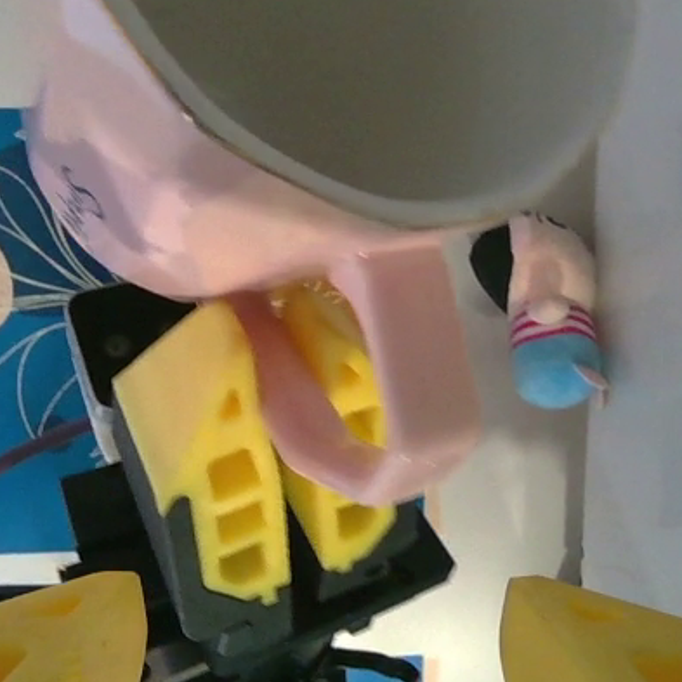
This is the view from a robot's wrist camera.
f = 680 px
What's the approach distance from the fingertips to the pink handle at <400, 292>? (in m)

0.02 m

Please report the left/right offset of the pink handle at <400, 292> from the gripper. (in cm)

1 cm right

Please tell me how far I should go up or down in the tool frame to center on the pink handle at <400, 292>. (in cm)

4 cm up

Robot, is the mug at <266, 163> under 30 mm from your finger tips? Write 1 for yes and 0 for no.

0

